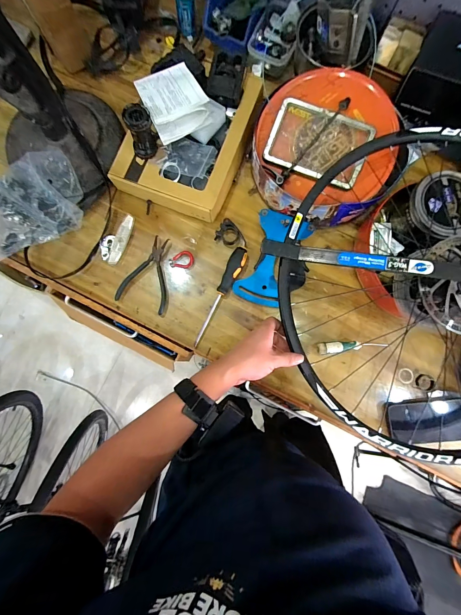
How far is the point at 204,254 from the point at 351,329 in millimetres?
353

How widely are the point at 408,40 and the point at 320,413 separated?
758 mm

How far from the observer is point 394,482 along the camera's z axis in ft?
4.348

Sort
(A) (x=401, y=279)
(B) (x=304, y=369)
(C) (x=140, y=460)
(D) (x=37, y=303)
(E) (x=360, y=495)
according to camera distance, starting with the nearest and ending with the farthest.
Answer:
(C) (x=140, y=460)
(B) (x=304, y=369)
(A) (x=401, y=279)
(E) (x=360, y=495)
(D) (x=37, y=303)

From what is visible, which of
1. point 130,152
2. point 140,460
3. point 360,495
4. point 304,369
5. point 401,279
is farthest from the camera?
point 360,495

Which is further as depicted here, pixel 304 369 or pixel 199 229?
pixel 199 229

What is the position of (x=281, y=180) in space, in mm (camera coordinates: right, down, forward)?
(101, -253, 571)

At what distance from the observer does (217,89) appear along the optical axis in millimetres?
589

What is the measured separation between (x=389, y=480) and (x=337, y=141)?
1.463 metres

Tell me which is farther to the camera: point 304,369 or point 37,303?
point 37,303

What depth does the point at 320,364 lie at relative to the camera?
596 mm

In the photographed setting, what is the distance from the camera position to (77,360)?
139.1 cm

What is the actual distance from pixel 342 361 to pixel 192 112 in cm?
56.8

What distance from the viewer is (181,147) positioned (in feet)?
1.906

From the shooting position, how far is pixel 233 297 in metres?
0.605

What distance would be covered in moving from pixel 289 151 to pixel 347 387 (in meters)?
0.492

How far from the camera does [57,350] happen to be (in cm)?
136.8

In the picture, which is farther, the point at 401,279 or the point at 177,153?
the point at 177,153

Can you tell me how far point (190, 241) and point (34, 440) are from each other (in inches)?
48.27

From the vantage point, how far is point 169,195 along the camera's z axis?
59.3cm

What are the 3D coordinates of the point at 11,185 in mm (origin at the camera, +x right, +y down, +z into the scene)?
(-435, -241, 568)

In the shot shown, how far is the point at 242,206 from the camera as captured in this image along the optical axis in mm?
637

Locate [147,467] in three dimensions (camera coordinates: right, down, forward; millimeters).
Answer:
(-95, 184, 328)
